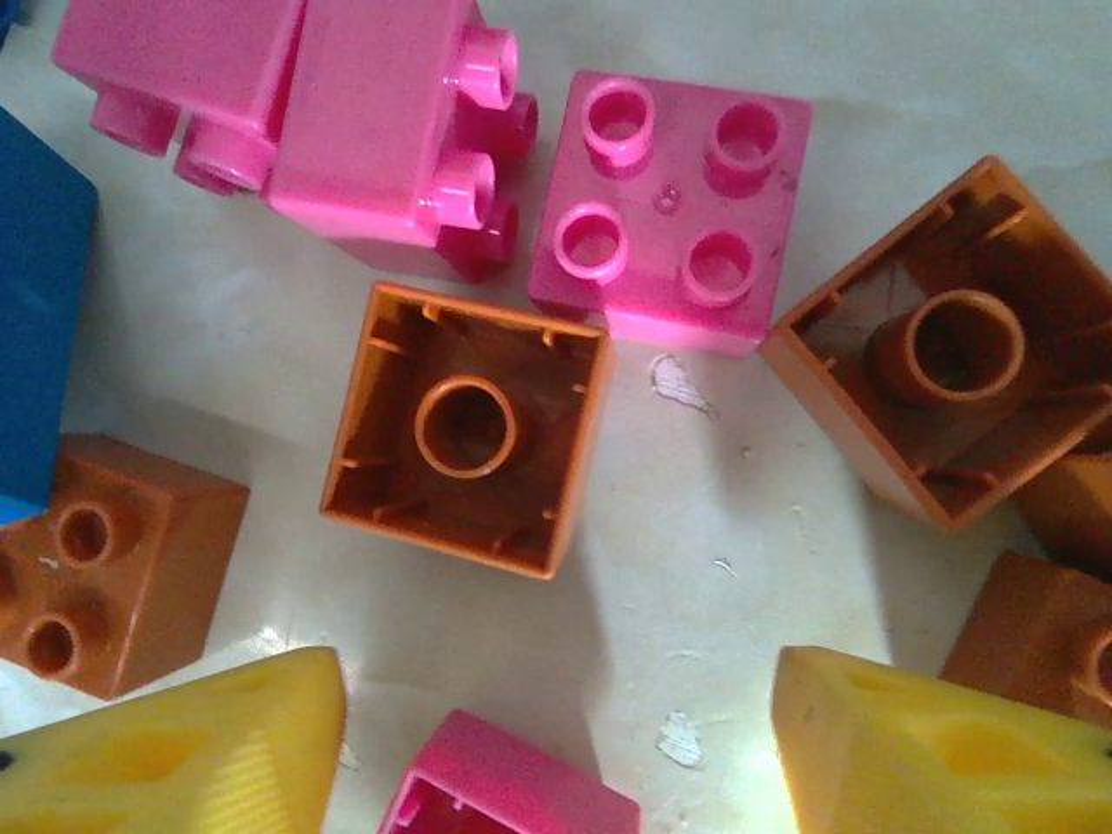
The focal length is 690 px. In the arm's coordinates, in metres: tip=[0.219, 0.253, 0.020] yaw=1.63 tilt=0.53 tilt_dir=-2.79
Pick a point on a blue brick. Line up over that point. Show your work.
Blue brick: at (35, 315)
Where the gripper would land: (574, 655)
Offset right in the image ≈ -0.077 m
Offset up in the image ≈ 0.053 m
Image right, in the arm's axes = (cos(yaw), sin(yaw)) = (cos(1.63), sin(1.63)) = (-0.059, 0.998)
Image up, in the arm's axes = (-sin(yaw), cos(yaw)) = (-0.998, -0.059)
Move = offset right * image right + offset up * image up = -0.077 * (-0.059, 0.998) + 0.053 * (-0.998, -0.059) = (-0.048, -0.080) m
Target = tip + move = (0.219, 0.253) + (-0.048, -0.080) = (0.171, 0.173) m
Distance to move = sqrt((-0.048)^2 + (-0.080)^2) = 0.093 m
Already lined up (within 0.02 m)? 0.093 >= 0.02, so no
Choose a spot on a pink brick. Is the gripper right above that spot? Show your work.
Pink brick: at (513, 786)
Where the gripper would land: (574, 655)
Offset right in the image ≈ -0.007 m
Offset up in the image ≈ -0.014 m
Image right, in the arm's axes = (cos(yaw), sin(yaw)) = (cos(1.63), sin(1.63)) = (-0.059, 0.998)
Image up, in the arm's axes = (-sin(yaw), cos(yaw)) = (-0.998, -0.059)
Move = offset right * image right + offset up * image up = -0.007 * (-0.059, 0.998) + (-0.014) * (-0.998, -0.059) = (0.014, -0.006) m
Target = tip + move = (0.219, 0.253) + (0.014, -0.006) = (0.233, 0.247) m
Distance to move = sqrt(0.014^2 + (-0.006)^2) = 0.015 m
Lined up (within 0.02 m)? 0.015 < 0.02, so yes
